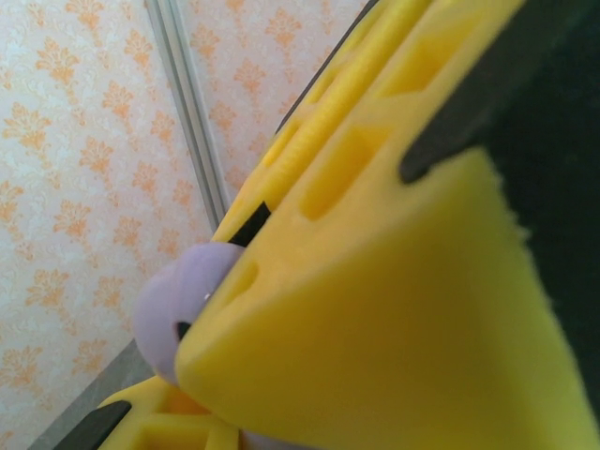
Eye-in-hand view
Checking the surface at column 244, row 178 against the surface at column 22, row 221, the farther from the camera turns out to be the surface at column 244, row 178.
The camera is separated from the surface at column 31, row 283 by 0.447 metres.
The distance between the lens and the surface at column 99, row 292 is 0.537 metres.
